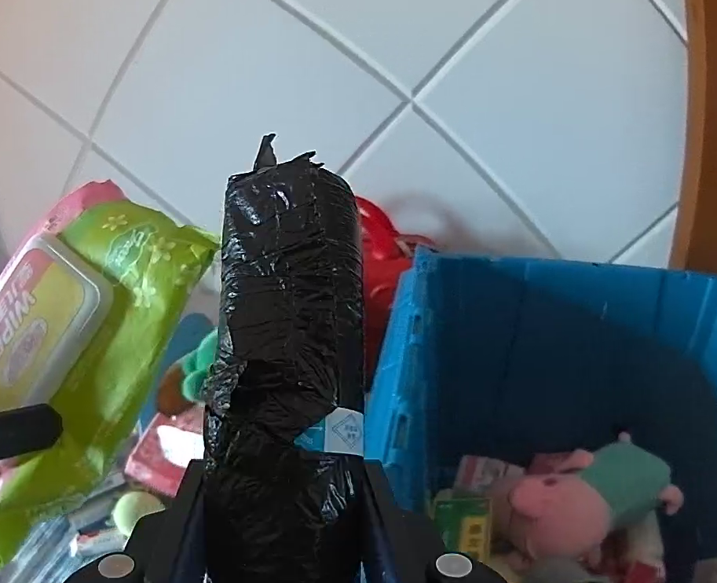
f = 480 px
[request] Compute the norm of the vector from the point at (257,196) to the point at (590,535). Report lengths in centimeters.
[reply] Around 35.5 cm.
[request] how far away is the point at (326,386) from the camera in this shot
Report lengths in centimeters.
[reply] Around 10.8 cm.
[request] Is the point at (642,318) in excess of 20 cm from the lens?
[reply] Yes.
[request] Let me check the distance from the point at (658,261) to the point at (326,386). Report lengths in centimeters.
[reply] Around 60.0 cm.
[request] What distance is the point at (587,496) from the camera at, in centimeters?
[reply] Around 33.0 cm.
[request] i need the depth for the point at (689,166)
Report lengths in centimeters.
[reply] Around 48.1 cm.
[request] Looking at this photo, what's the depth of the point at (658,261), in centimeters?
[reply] Around 54.7 cm.
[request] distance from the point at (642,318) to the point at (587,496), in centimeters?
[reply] Around 19.1 cm.
